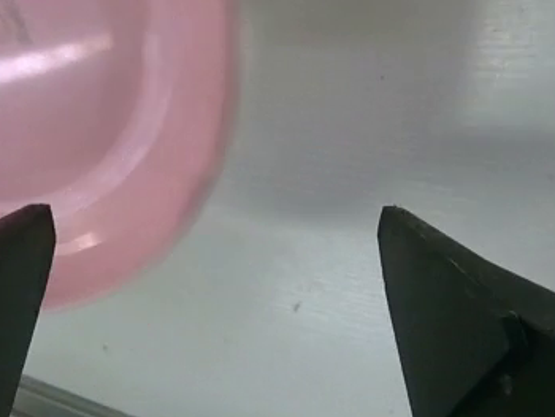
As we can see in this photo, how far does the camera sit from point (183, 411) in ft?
1.37

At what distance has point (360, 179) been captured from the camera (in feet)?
1.05

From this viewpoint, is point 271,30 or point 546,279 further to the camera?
point 271,30

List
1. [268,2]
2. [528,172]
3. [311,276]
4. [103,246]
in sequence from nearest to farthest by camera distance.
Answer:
1. [103,246]
2. [528,172]
3. [268,2]
4. [311,276]

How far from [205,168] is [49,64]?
5.8 centimetres

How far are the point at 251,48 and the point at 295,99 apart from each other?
0.04m

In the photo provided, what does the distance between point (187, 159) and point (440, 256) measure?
85mm

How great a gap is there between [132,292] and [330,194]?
0.16 metres

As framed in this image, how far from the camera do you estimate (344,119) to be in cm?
31.7

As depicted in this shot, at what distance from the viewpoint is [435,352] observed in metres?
0.11

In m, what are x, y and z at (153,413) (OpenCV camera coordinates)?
(-0.085, 0.137, 0.431)

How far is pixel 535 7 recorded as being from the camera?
10.44 inches

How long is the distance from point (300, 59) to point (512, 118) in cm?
10.7

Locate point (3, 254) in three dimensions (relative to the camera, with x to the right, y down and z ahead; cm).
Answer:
(-5.3, 0.9, 11.8)

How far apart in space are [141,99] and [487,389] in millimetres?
121

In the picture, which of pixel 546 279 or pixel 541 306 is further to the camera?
pixel 546 279

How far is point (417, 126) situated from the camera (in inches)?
11.85

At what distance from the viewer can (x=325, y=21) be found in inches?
12.17

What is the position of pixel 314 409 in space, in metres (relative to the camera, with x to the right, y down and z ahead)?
(0.020, 0.113, 0.368)

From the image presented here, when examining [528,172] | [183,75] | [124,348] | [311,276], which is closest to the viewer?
[183,75]

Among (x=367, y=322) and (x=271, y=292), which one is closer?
(x=367, y=322)

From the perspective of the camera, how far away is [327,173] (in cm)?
32.9

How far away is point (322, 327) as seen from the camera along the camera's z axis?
1.155ft
